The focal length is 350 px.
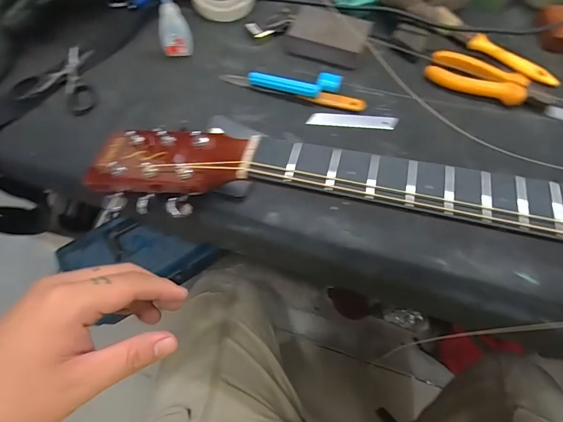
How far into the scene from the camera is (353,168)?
28.9cm

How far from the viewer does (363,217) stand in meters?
0.364

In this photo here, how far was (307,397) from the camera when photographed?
36.25 inches

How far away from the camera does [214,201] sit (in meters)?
0.361

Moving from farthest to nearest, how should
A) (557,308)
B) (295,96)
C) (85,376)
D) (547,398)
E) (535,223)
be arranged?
(547,398) → (295,96) → (557,308) → (535,223) → (85,376)

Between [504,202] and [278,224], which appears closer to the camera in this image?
[504,202]

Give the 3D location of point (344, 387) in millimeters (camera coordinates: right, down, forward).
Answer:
(168, 467, 930)

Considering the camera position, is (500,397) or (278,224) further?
(500,397)

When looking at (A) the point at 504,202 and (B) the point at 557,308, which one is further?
(B) the point at 557,308

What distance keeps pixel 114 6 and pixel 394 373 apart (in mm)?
1035

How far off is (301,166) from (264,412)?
0.325m

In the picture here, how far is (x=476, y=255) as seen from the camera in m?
0.348

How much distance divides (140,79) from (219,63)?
0.342ft

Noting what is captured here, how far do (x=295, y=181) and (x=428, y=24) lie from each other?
0.371m

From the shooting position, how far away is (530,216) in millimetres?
259

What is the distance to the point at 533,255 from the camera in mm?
346

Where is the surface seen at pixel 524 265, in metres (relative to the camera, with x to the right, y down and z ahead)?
(0.238, 0.054, 0.343)

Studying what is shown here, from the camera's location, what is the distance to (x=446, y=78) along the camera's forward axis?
0.450 metres

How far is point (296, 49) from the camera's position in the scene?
472 millimetres

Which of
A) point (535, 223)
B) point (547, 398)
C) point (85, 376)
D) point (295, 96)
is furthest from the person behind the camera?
point (547, 398)

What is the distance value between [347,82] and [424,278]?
0.266m

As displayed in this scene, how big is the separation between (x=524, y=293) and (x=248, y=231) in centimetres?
27.2

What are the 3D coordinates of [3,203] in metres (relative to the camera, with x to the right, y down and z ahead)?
(-0.398, -0.011, 0.503)
